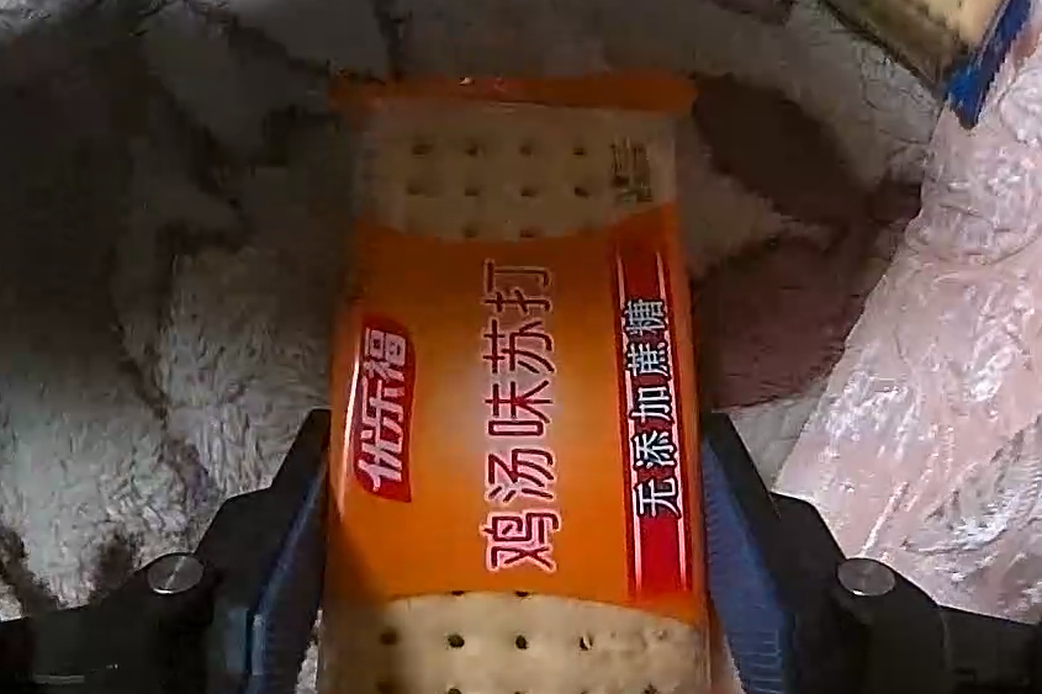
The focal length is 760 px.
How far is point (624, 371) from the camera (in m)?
0.108
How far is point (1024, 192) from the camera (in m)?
0.120
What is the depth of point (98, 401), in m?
0.140
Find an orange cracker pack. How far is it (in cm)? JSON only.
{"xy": [513, 556], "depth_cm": 9.7}
